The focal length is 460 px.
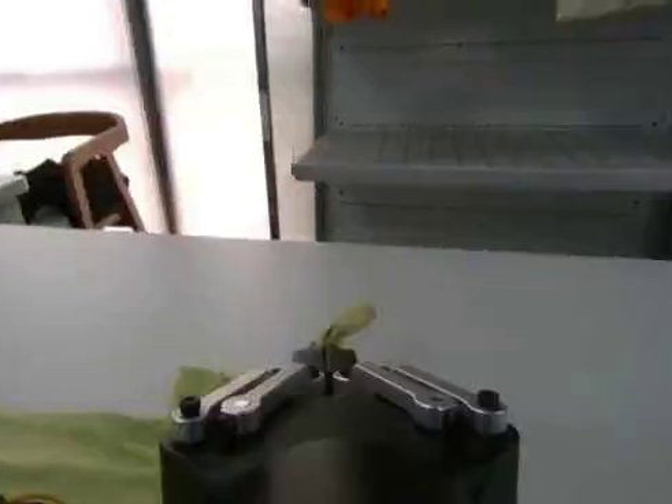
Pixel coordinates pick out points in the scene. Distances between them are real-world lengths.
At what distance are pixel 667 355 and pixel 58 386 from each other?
15.36 inches

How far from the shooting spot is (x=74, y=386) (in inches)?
10.83

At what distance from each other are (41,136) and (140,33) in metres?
0.56

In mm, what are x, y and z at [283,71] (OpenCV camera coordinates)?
(-169, -575, 1454)

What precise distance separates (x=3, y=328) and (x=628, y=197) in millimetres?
1382

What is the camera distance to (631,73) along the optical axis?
1146 mm

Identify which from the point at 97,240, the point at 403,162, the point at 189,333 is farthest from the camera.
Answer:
the point at 403,162

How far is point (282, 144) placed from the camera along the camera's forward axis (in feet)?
5.08

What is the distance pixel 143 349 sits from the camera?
0.31 m

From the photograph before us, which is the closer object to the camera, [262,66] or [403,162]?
[262,66]

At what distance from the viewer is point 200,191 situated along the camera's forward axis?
5.826ft

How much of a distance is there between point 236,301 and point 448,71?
1072 mm

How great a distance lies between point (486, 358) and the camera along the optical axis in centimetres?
29.7

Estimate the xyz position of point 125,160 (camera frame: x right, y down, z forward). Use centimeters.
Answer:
(-86.2, -37.1, 181.0)

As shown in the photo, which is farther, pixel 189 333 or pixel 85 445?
pixel 189 333

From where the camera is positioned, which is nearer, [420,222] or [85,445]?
[85,445]

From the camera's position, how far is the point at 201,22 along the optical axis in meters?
1.51

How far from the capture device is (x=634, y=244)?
1279 millimetres

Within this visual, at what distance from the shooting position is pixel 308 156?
1043 millimetres

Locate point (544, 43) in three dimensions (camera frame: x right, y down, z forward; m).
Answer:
(0.515, -0.517, 1.154)

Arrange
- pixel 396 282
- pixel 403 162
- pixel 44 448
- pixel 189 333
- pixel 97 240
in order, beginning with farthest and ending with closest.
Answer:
pixel 403 162, pixel 97 240, pixel 396 282, pixel 189 333, pixel 44 448

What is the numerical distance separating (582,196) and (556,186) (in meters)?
0.43

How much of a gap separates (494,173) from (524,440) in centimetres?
74.7
